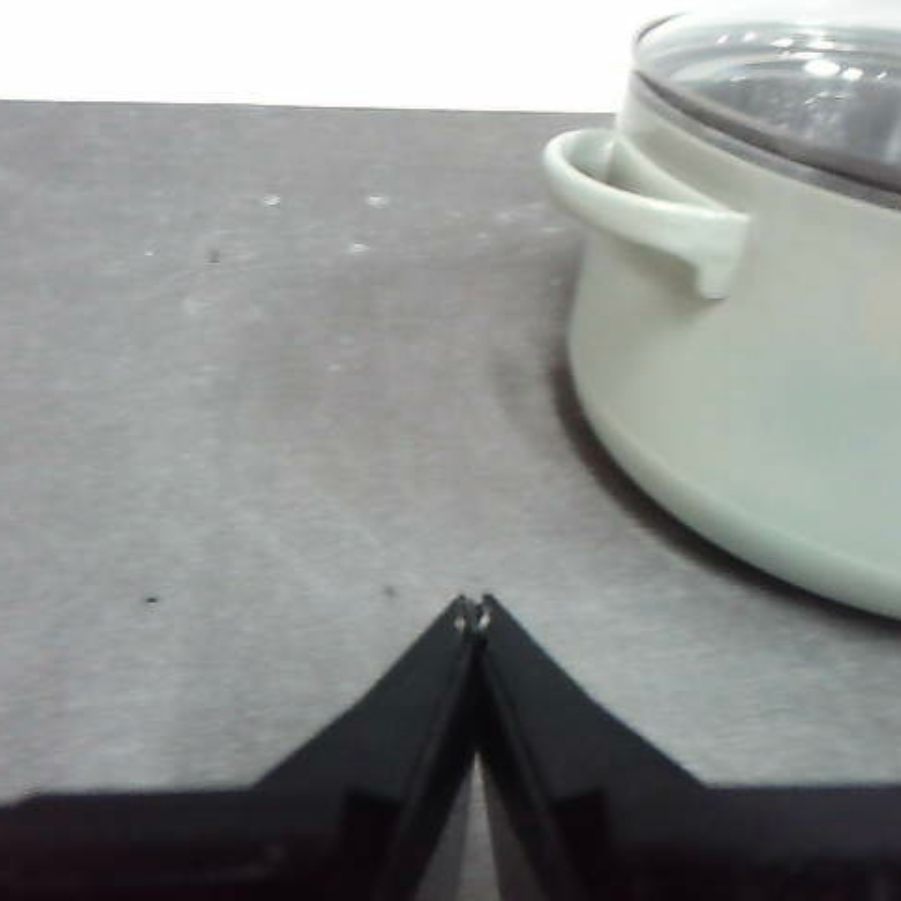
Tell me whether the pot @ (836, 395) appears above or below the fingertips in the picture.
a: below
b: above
b
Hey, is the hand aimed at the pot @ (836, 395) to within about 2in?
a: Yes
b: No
b
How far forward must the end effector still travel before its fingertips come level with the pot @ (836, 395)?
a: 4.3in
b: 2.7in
a
